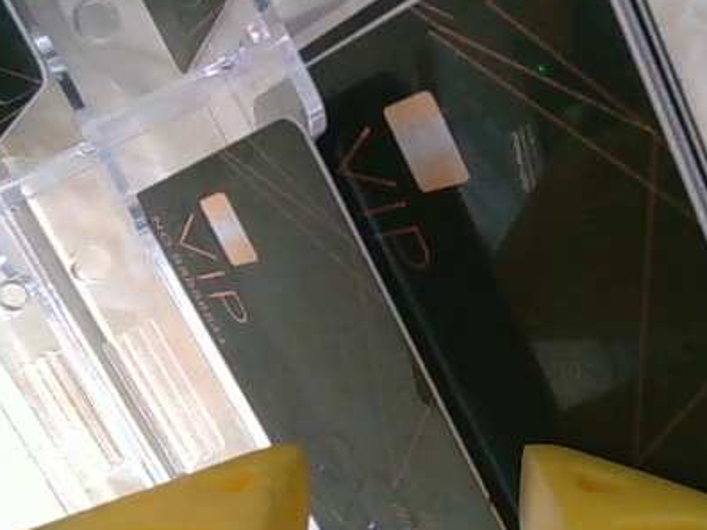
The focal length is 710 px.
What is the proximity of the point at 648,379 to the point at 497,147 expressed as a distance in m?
0.03

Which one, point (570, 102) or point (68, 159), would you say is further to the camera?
point (68, 159)

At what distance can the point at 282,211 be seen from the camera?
93mm

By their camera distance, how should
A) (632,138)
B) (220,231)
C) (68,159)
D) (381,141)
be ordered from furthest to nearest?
(68,159) > (220,231) > (381,141) > (632,138)

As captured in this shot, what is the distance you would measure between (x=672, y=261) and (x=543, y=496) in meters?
0.03

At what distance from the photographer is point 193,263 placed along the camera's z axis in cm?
11.6

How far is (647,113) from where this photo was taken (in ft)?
0.20

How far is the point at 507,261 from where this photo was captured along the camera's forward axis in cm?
7.9

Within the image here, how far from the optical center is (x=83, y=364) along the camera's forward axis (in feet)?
0.56

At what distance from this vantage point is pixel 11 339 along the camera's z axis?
0.546 feet

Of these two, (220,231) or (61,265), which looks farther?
(61,265)

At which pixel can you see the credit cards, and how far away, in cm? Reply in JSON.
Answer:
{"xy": [377, 370], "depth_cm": 9.6}

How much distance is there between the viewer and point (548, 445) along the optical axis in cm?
8.8

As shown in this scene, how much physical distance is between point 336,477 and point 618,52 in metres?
0.08

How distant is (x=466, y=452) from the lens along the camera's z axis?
9.2cm

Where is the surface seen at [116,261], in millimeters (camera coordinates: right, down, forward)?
(-54, -1, 167)

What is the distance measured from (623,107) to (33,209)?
0.458 feet

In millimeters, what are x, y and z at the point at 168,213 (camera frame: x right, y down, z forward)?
(-29, -8, 115)
